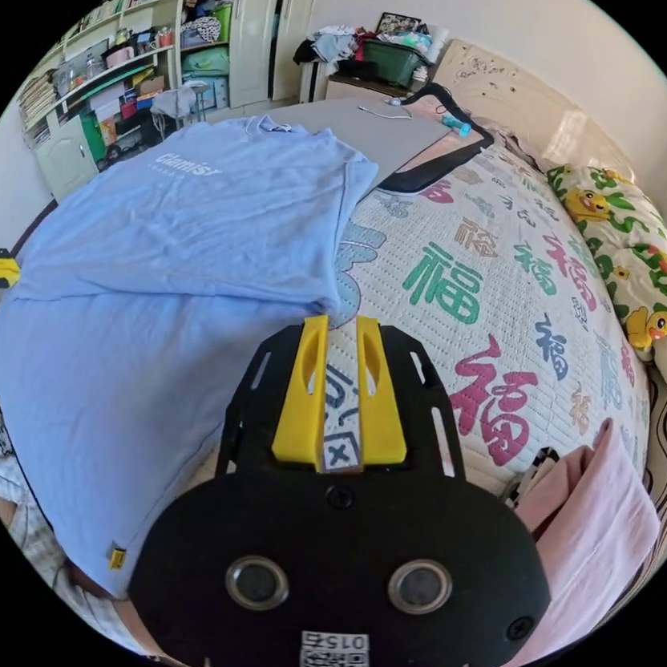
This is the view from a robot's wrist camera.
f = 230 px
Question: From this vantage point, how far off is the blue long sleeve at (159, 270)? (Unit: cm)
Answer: About 16.6 cm

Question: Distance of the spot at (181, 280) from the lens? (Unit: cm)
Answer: About 16.4 cm

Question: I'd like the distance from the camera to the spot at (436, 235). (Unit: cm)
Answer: About 25.8 cm

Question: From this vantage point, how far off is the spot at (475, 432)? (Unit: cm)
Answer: About 16.0 cm

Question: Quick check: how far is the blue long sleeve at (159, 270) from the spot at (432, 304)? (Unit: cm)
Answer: About 26.1 cm

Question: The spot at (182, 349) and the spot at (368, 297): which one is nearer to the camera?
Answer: The spot at (182, 349)

